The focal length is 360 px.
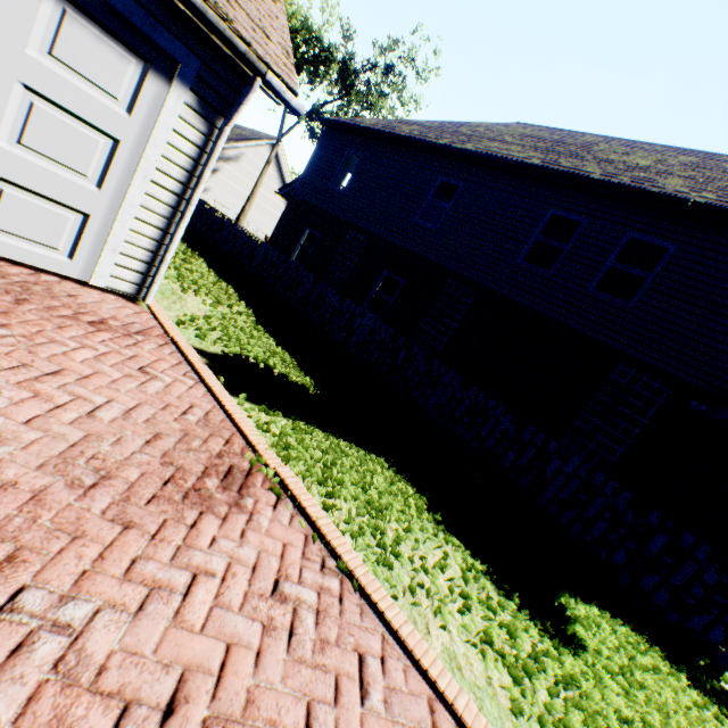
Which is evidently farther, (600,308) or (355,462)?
(600,308)

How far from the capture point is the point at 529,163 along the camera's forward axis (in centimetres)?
1022

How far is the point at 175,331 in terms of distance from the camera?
16.2ft

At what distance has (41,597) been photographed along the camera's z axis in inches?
66.2

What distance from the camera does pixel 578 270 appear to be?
9.23m

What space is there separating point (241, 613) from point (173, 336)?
3.64 m

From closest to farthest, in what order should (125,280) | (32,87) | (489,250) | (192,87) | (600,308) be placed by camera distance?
(32,87), (192,87), (125,280), (600,308), (489,250)

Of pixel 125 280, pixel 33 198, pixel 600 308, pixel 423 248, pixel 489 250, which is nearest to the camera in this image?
pixel 33 198

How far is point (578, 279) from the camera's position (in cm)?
920

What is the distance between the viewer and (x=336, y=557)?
2.92 m

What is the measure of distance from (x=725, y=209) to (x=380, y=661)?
10.2 meters

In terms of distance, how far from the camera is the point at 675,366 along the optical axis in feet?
25.6

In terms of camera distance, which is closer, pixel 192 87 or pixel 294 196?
pixel 192 87

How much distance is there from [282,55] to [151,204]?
267cm

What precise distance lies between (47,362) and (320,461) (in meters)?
2.64

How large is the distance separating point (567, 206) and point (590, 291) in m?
2.51

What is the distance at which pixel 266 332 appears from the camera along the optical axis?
690 centimetres

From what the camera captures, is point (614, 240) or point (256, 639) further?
point (614, 240)

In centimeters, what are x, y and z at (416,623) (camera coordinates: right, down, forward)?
(42, 205, 287)

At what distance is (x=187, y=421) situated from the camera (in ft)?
11.3

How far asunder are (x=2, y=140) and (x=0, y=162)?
21 centimetres

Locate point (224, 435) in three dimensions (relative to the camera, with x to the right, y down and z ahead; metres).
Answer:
(-1.37, 0.70, 3.58)

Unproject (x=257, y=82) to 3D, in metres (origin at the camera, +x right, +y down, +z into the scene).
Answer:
(-1.29, -3.41, 4.41)
